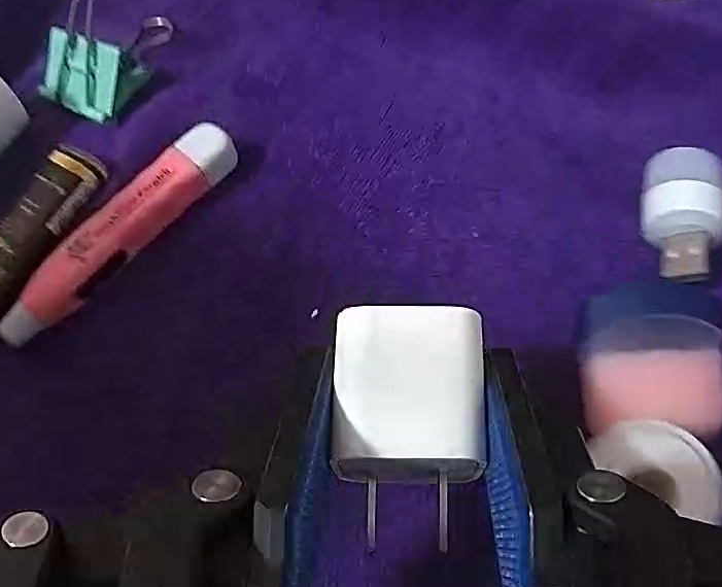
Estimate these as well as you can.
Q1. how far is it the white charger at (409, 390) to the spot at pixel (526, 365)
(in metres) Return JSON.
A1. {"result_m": 0.053}

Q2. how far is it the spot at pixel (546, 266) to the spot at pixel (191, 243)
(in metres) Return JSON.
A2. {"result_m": 0.099}

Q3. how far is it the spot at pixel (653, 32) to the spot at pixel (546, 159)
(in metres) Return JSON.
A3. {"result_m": 0.052}

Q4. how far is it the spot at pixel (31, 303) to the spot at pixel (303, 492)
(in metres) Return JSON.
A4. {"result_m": 0.116}

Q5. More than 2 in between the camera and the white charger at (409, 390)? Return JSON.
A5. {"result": true}

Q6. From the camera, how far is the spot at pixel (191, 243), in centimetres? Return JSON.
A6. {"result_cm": 17.8}

